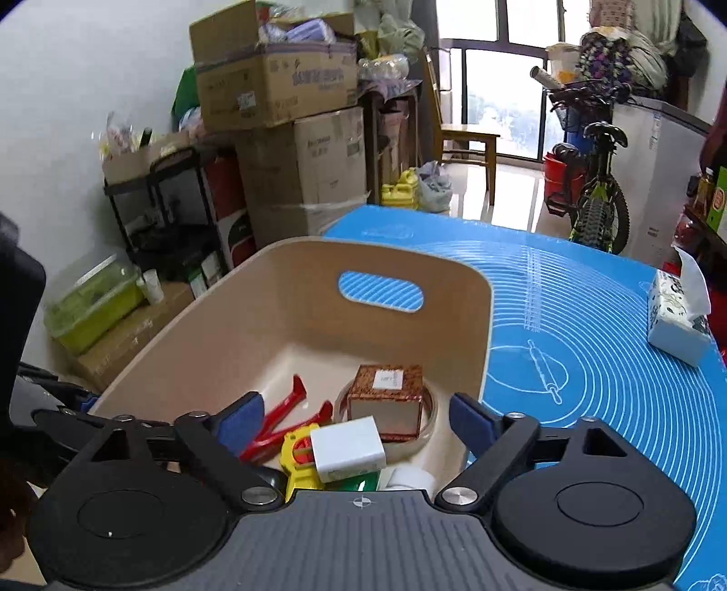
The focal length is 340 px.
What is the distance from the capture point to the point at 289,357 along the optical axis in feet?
1.132

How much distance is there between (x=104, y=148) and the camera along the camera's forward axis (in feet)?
2.295

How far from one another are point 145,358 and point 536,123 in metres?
3.235

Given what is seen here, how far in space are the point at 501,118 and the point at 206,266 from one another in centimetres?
276.0

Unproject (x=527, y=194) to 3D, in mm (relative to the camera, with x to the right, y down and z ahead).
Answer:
(1153, -882, 2047)

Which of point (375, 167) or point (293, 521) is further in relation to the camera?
point (375, 167)

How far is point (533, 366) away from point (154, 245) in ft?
3.622

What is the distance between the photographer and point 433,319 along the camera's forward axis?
0.945ft

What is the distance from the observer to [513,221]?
1.699m

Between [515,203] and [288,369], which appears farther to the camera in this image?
[515,203]

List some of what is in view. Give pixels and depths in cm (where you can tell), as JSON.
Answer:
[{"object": "brown patterned box", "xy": [386, 391], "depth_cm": 24.2}, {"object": "tissue box", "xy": [677, 314]}, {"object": "blue mat", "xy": [591, 328], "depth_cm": 35.5}, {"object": "bicycle", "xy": [595, 182], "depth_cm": 78.2}, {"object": "beige bin", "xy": [255, 318], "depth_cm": 29.9}, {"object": "white plug adapter", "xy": [348, 448], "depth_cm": 21.2}]

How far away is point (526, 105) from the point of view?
225.9cm

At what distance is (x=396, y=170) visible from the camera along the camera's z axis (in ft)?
5.216

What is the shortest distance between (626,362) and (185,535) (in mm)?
427

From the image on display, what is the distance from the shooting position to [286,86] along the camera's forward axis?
2.300 ft

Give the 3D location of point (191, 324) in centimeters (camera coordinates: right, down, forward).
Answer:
(-12.8, 0.2, 23.4)

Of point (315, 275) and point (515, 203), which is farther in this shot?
point (515, 203)

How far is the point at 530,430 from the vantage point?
81mm
